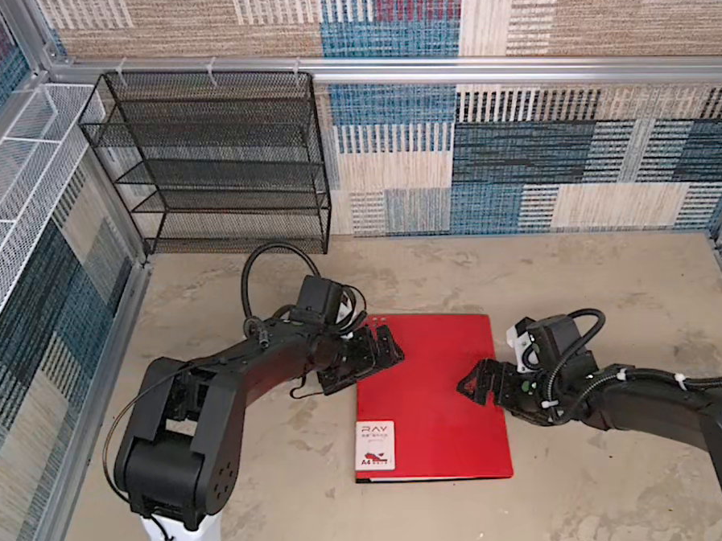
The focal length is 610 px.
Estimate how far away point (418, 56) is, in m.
0.965
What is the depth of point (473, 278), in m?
1.188
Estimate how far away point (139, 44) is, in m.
0.942
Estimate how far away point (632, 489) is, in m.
0.902
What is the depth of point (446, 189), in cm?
118.9
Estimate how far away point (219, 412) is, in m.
0.538
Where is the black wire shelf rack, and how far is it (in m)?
(202, 162), 1.123 m
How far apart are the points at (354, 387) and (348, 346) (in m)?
0.132
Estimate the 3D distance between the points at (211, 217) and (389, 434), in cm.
58.8
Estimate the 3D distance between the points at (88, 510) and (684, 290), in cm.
107.8
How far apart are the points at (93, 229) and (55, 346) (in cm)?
24.5
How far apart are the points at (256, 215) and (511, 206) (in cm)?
51.0
